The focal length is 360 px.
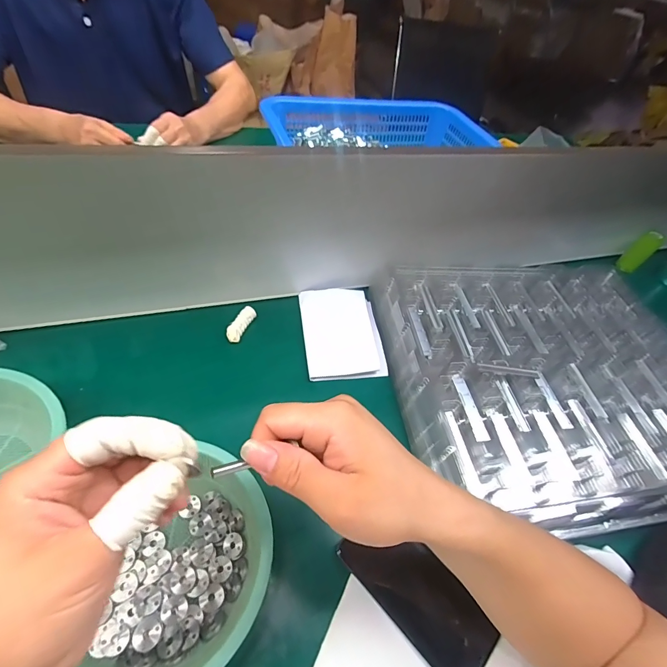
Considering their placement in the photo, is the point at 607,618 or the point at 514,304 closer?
the point at 607,618

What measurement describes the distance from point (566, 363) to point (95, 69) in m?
1.095

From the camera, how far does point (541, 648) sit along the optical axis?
265 millimetres

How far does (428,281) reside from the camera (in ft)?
1.849

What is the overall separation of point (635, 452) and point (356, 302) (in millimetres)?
398

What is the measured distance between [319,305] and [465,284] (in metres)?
0.233

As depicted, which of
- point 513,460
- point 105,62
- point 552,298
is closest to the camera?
point 513,460

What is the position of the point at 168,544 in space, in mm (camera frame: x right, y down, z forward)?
(-154, 197, 342)

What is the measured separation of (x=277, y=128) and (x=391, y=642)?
0.768 m

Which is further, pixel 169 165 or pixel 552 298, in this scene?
pixel 552 298

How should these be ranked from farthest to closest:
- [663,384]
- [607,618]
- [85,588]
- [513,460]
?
1. [663,384]
2. [513,460]
3. [607,618]
4. [85,588]

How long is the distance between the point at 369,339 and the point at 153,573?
349mm

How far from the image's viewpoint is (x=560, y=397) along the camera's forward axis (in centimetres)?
46.3

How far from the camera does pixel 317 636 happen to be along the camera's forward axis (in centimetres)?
31.7

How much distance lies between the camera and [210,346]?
0.494m

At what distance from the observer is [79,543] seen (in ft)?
0.538

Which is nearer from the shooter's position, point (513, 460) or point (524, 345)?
point (513, 460)

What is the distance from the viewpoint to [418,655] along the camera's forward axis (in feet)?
1.027

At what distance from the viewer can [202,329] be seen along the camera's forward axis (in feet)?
1.676

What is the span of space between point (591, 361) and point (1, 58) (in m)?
1.215

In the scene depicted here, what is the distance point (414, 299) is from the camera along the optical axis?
0.534m

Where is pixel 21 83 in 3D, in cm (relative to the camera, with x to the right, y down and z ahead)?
(-65.3, -52.4, 78.5)

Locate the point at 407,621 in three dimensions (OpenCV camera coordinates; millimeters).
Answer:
(67, 261, 326)
